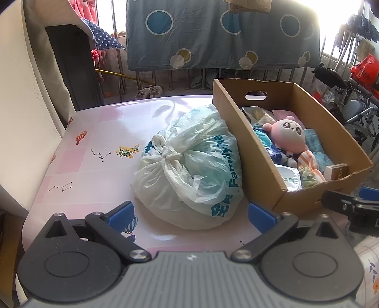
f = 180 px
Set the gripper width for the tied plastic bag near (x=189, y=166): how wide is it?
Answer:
20.1 centimeters
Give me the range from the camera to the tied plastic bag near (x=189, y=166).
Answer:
30.1 centimeters
